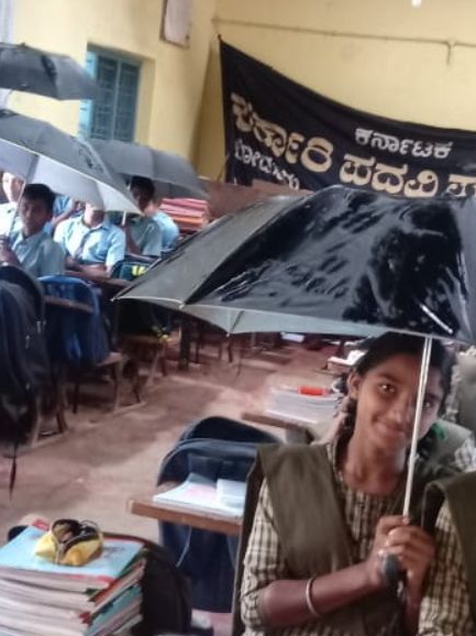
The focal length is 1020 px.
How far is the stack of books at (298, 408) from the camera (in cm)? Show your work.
Endpoints: (265, 401), (338, 412)
Real size: about 25.5 cm
Apparent size = sqrt((338 - 265)^2 + (412 - 401)^2) = 74 px
Distance from the camera = focal length * real size / apparent size = 1020 * 25.5 / 74 = 351.5 cm
